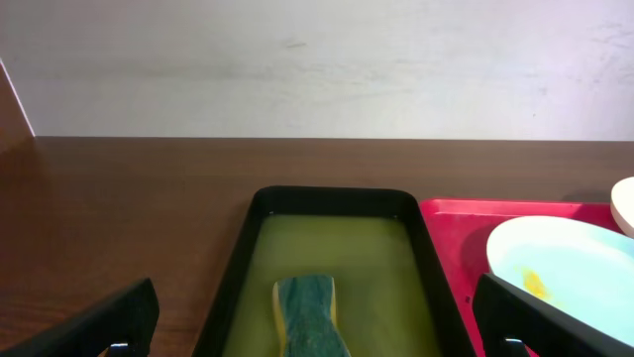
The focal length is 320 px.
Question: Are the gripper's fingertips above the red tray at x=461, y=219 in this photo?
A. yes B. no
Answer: B

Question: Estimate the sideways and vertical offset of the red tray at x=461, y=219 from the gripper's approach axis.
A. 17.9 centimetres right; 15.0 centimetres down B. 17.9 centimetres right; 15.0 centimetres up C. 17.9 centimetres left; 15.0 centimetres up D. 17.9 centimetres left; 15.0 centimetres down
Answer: A

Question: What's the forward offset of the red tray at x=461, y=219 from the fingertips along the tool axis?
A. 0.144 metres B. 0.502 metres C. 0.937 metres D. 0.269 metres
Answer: D

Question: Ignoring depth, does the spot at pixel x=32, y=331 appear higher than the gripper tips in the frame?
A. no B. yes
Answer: A

